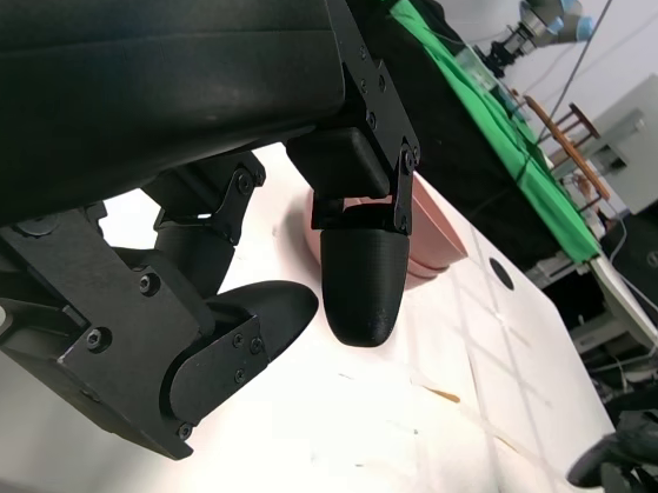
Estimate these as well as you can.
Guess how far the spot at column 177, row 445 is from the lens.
Approximately 98 millimeters

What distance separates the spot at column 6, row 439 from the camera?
Approximately 154 millimeters

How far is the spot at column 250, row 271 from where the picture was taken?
Approximately 287 millimeters

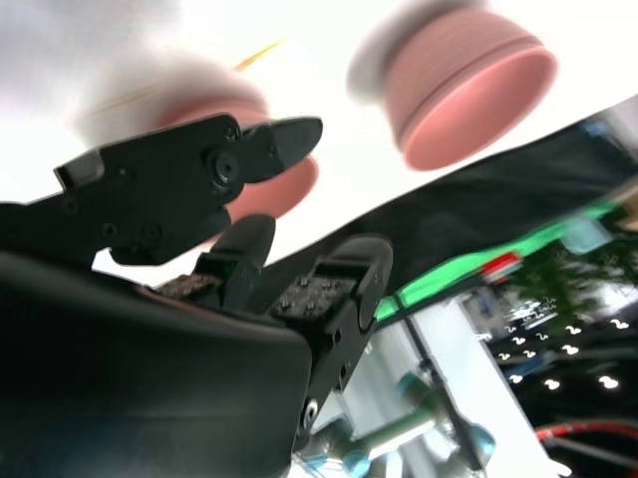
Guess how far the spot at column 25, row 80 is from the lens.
Approximately 177 millimeters

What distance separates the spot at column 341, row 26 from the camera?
Approximately 236 millimeters

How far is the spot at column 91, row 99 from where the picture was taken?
Approximately 202 millimeters

